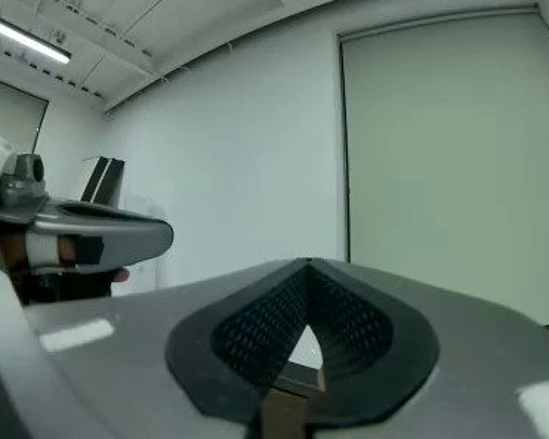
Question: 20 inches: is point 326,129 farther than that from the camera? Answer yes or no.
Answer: yes

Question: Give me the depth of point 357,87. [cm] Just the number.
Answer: 118.6

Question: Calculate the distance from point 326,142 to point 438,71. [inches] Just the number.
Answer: 32.9

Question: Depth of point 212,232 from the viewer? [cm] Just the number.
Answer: 163.1

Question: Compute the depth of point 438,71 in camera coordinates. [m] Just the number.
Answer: 0.880

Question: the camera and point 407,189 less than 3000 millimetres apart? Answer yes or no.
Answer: yes

